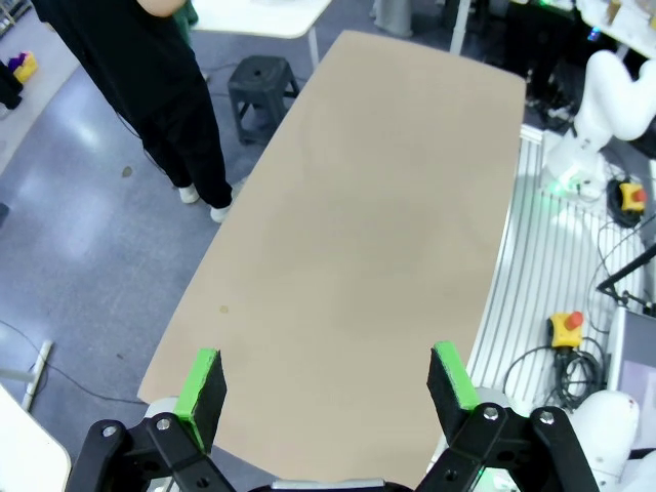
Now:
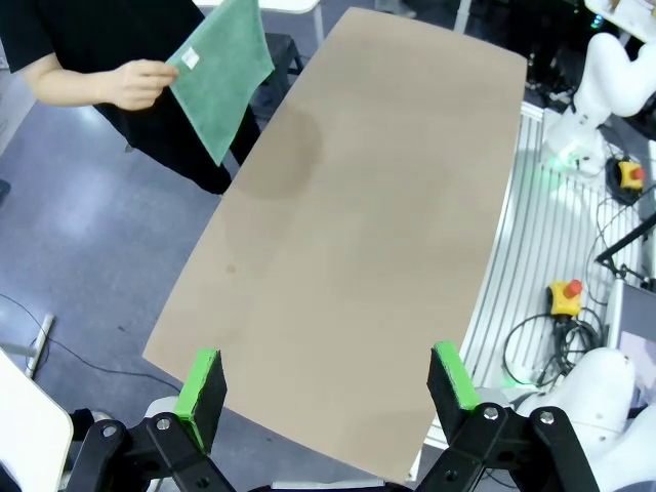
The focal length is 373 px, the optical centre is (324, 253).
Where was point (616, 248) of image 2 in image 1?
[618, 276]
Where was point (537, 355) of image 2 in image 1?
[538, 388]
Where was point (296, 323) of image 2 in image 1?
[290, 364]
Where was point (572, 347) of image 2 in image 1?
[573, 379]
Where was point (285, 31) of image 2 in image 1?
[280, 53]
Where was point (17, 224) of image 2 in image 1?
[16, 248]
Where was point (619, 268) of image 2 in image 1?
[621, 294]
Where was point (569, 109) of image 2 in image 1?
[570, 132]
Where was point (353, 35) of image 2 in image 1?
[347, 60]
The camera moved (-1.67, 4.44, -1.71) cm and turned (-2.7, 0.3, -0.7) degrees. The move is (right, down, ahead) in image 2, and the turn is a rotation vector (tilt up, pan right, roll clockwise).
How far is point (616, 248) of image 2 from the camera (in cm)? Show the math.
Match in image 1: (618, 276)
Lens distortion: too large to triangulate
Depth by eye: about 71.2 cm
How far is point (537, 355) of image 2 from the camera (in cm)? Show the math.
Match in image 1: (538, 388)
Lens distortion: too large to triangulate
Depth by eye: about 78.8 cm
